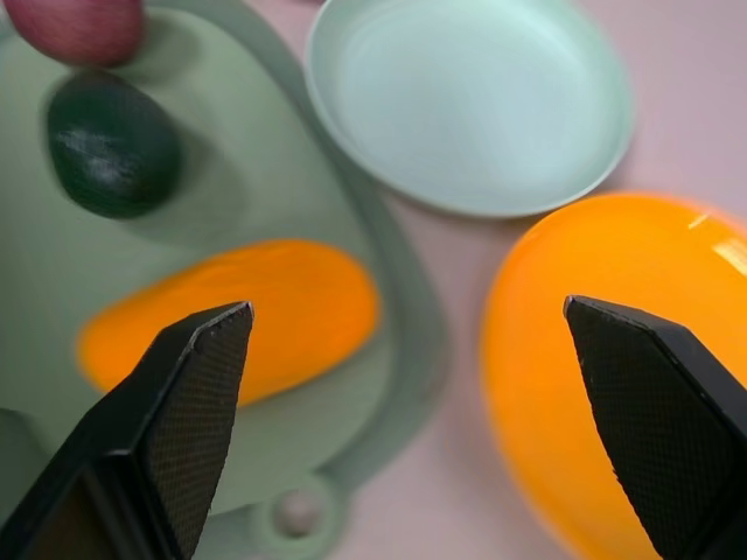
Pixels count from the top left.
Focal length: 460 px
width check, the avocado at pixel (x=114, y=151) vs 9 cm: is it wider
Answer: No
Checking: how far is the mango at pixel (x=315, y=298) from the reddish-purple fruit at pixel (x=76, y=32)?
Answer: The segment joining the mango at pixel (x=315, y=298) and the reddish-purple fruit at pixel (x=76, y=32) has a length of 18.2 cm.
Which one is deeper in the image, the mango at pixel (x=315, y=298) or the reddish-purple fruit at pixel (x=76, y=32)?
Answer: Between the mango at pixel (x=315, y=298) and the reddish-purple fruit at pixel (x=76, y=32), the one that lies farther from the camera is the reddish-purple fruit.
